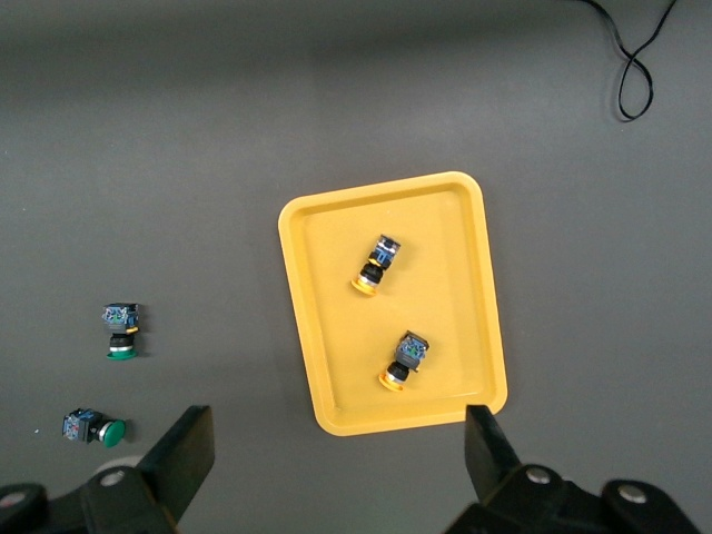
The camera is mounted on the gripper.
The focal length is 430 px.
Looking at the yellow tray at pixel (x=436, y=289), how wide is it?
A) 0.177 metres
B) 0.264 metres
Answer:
B
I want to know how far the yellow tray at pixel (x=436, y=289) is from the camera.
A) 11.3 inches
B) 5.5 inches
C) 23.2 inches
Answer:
C
